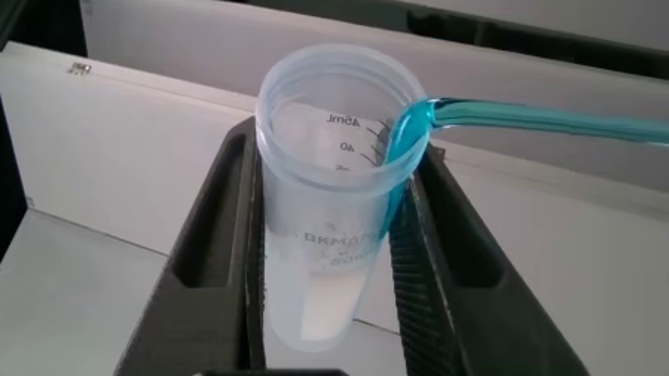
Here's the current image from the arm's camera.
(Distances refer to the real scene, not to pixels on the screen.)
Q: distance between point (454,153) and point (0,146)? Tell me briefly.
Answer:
Close to 2306 millimetres.
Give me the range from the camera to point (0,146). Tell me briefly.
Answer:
I'd say 2182 millimetres.
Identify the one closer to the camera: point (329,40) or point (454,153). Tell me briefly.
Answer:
Point (454,153) is nearer the lens.
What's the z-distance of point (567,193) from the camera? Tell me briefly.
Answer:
Around 768 millimetres.
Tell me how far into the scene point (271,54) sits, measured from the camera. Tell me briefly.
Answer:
It's 1035 millimetres away.
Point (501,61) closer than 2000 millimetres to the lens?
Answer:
yep
